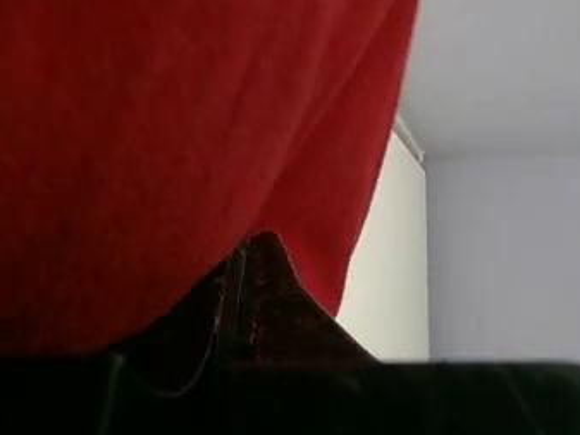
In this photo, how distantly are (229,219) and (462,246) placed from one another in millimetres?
976

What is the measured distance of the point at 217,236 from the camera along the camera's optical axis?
0.387 feet

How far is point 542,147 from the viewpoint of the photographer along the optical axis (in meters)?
0.973

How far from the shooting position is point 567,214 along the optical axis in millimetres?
1011

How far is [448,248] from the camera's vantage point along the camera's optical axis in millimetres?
1061

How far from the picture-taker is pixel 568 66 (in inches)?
25.15

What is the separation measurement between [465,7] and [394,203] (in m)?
0.278

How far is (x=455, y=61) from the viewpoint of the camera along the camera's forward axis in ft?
2.119

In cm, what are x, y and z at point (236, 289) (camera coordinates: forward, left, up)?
(10.7, 0.8, -1.1)

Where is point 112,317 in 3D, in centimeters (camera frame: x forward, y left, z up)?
(10.1, 2.6, -1.5)

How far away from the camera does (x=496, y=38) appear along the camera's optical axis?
0.578 meters

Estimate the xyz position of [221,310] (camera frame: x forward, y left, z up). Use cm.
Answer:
(9.6, 1.0, -1.3)

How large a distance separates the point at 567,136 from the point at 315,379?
0.957m

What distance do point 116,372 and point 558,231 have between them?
105.5cm

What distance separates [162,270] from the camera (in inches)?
4.21

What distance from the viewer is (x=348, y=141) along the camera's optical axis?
0.168 metres
